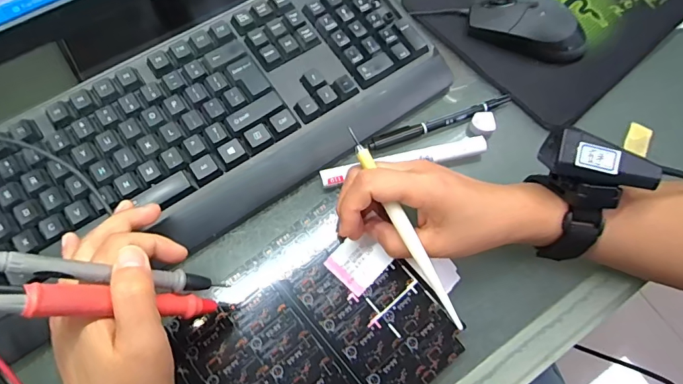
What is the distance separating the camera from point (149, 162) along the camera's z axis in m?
0.338

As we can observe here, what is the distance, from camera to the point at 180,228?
1.132ft

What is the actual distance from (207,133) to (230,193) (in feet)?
0.167

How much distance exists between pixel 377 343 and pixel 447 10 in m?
0.327

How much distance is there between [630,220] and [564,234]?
0.161ft

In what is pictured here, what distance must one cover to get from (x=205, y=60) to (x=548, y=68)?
1.055 ft

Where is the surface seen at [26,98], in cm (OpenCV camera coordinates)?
(-36.0, -10.7, 50.2)

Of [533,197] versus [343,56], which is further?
[343,56]

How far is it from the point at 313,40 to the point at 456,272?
9.06 inches

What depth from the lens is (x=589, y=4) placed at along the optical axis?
467 mm

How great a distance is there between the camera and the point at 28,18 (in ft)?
1.075

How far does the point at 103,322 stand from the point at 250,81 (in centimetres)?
21.6

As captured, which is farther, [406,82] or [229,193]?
[406,82]

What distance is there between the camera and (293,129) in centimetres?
36.5

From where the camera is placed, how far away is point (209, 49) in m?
0.372

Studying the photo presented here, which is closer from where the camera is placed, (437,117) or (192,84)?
(192,84)

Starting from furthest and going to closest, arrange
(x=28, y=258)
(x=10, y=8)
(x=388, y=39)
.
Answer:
(x=388, y=39)
(x=10, y=8)
(x=28, y=258)

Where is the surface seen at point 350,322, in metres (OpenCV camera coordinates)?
(0.006, 0.095, 0.323)

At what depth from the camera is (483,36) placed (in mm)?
439

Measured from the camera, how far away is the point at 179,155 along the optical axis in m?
0.341

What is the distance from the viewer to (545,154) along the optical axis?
1.020 ft

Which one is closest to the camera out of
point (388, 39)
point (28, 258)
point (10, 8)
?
point (28, 258)

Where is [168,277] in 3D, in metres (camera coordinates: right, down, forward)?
(-0.102, 0.050, 0.262)
